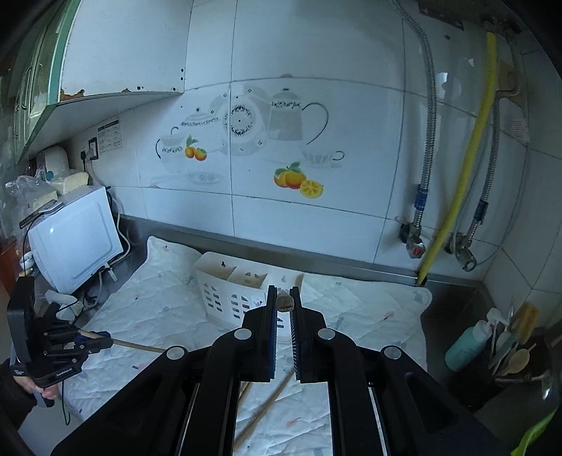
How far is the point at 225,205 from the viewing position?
19.20 inches

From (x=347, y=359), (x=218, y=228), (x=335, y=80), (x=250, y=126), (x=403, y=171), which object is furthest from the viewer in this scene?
(x=218, y=228)

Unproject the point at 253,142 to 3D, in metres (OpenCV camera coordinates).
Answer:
(-0.054, -0.191, 0.396)

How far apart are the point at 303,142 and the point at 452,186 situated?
11.98 inches

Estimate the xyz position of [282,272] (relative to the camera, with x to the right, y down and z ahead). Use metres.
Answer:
(0.004, 0.059, 0.380)

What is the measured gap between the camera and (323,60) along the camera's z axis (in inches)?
11.00

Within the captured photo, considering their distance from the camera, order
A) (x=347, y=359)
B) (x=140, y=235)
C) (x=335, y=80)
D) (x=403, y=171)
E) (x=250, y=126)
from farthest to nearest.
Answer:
(x=140, y=235) > (x=250, y=126) > (x=403, y=171) > (x=335, y=80) > (x=347, y=359)

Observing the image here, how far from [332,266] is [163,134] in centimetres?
51.9

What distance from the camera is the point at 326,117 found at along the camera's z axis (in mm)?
335

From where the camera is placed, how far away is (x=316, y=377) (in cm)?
6.2

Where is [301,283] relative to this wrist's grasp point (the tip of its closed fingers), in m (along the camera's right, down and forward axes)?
(0.035, 0.041, 0.236)

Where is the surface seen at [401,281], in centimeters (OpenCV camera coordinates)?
(26.5, 9.2, 41.3)

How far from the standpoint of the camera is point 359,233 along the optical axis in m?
0.424

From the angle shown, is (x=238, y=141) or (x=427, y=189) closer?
(x=427, y=189)

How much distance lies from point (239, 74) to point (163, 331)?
0.552 metres

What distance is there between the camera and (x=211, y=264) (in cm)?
41.1

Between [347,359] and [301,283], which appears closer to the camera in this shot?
[347,359]

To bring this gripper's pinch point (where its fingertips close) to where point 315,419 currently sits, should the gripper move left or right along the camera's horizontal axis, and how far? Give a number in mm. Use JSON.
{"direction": "right", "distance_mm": 56}

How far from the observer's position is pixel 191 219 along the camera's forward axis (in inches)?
21.29

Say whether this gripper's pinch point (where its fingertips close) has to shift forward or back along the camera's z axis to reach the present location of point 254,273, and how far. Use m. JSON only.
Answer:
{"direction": "forward", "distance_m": 0.268}

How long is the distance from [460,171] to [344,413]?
44.7 centimetres

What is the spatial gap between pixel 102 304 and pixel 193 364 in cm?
58.7

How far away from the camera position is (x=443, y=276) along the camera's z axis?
15.39 inches

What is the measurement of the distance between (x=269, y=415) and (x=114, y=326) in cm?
39.3

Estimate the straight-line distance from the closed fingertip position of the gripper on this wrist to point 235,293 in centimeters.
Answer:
23.8

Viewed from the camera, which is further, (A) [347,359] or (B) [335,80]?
(B) [335,80]

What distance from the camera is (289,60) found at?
29.5cm
